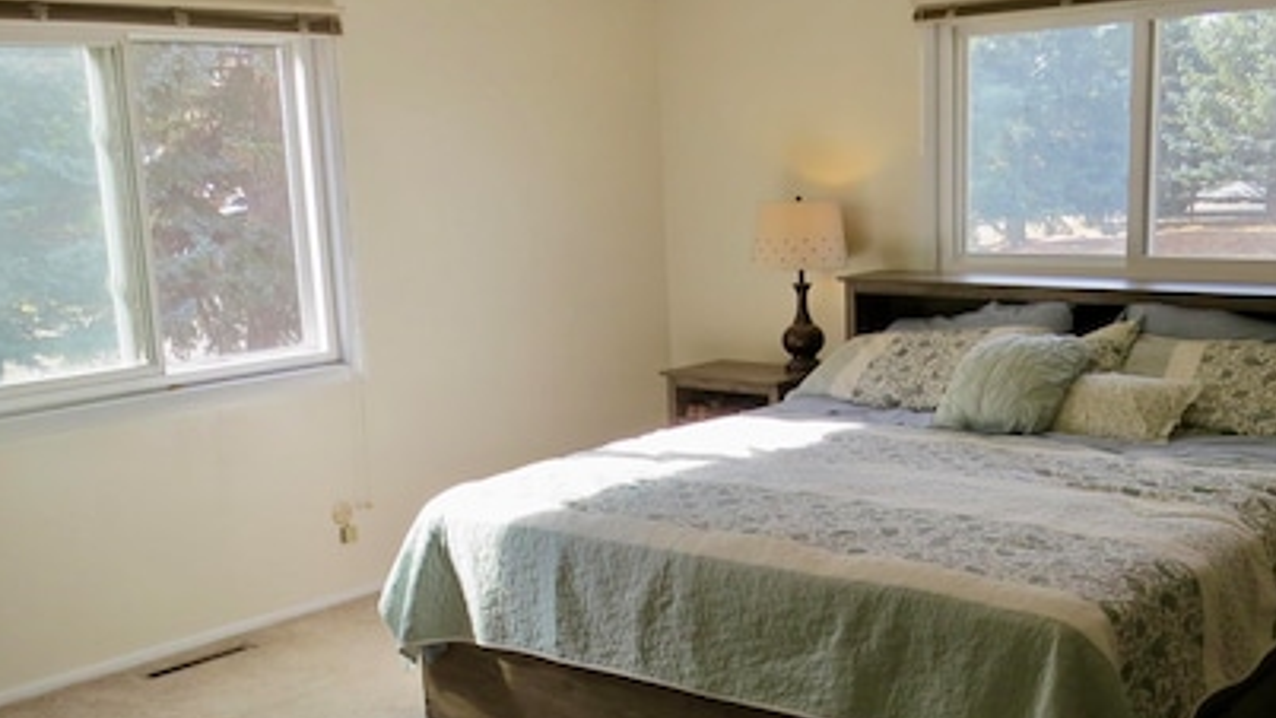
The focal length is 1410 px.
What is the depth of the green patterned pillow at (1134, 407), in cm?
383.8
